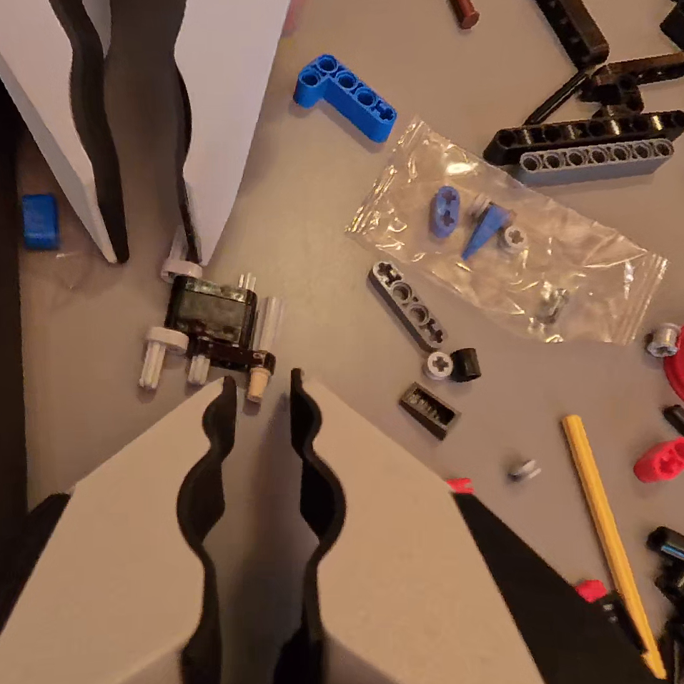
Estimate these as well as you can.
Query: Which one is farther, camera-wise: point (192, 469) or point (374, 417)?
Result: point (374, 417)
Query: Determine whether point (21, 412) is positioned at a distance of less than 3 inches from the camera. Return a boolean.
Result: false
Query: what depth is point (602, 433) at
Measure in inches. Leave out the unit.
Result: 7
